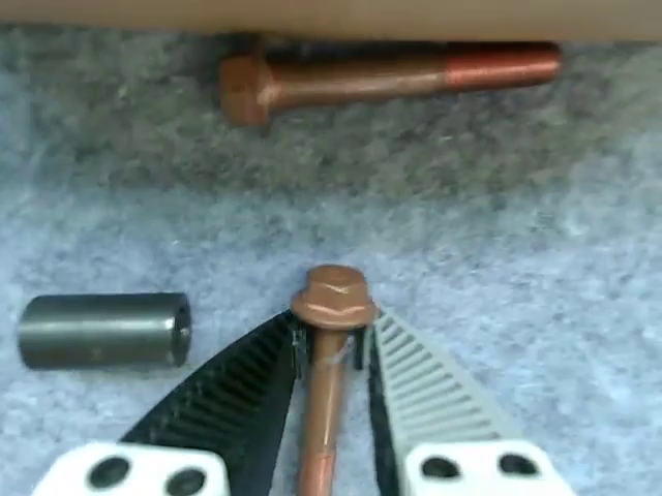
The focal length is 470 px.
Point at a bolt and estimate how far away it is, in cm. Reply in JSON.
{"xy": [259, 87], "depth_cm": 9.3}
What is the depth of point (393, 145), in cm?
11.0
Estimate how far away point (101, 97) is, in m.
0.10
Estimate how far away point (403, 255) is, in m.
0.12
